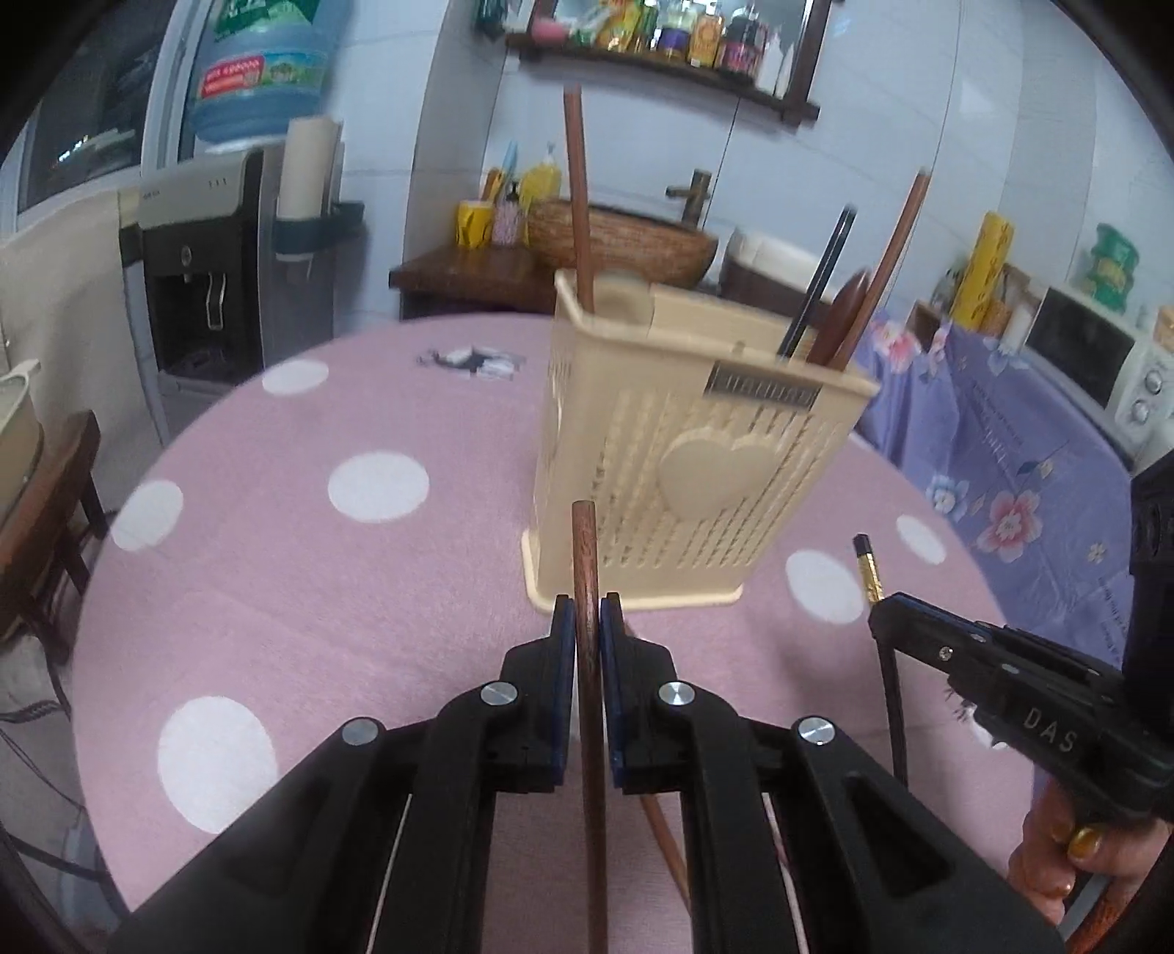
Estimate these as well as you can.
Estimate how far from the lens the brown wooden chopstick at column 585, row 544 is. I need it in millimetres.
Looks like 135 mm.
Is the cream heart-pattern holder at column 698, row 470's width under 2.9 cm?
nope
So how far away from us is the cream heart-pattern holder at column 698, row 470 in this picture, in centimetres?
About 18.0 cm.
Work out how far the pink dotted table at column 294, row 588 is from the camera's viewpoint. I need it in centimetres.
Roughly 20.2 cm from the viewpoint.
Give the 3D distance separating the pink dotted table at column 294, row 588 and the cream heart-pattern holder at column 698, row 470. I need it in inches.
Looks like 8.4 in.
